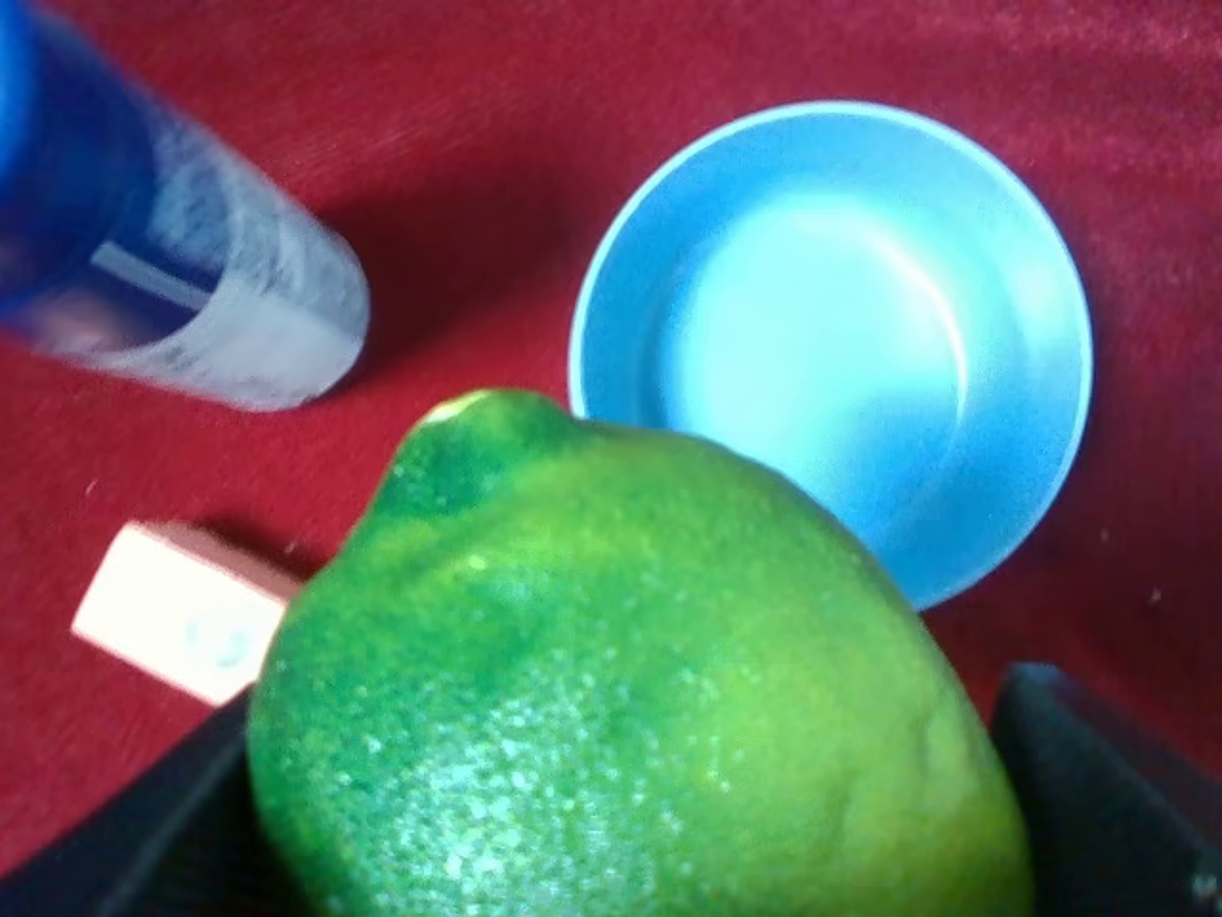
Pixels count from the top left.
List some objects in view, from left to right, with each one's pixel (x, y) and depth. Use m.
- blue and white can: [134, 241], 0.181 m
- white block: [180, 604], 0.275 m
- blue bowl: [863, 304], 0.300 m

